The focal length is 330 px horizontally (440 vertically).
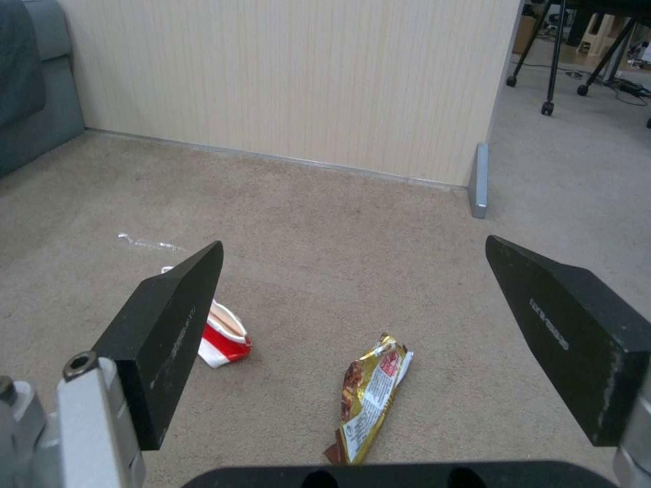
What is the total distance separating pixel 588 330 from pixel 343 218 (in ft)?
2.494

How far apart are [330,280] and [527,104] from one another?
1.682 meters

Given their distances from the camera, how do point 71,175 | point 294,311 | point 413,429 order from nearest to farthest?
point 413,429
point 294,311
point 71,175

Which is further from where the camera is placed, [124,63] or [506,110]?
[506,110]

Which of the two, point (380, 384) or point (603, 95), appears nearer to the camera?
point (380, 384)

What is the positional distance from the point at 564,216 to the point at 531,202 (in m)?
0.088

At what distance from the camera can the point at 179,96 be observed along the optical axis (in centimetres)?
102.5

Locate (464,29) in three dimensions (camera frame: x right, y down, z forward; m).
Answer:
(0.355, -0.418, 0.849)

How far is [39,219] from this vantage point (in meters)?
0.743

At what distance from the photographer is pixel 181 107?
103.8cm

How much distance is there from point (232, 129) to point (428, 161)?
61.2 centimetres

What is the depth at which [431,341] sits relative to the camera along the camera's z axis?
0.582m

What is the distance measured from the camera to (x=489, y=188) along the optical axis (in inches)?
40.80

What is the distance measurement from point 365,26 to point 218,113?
486mm

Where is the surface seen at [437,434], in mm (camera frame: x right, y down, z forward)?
(155, 200, 464)

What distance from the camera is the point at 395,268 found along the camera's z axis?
71.9 cm

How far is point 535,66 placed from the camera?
102.46 inches

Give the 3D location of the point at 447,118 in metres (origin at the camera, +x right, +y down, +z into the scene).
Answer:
(0.345, -0.270, 0.942)

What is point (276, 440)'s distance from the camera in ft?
1.444

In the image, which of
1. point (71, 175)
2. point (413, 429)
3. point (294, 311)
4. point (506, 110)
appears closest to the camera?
point (413, 429)

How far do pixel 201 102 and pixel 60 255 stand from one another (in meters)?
0.521

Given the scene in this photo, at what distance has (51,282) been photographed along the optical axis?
0.609 meters
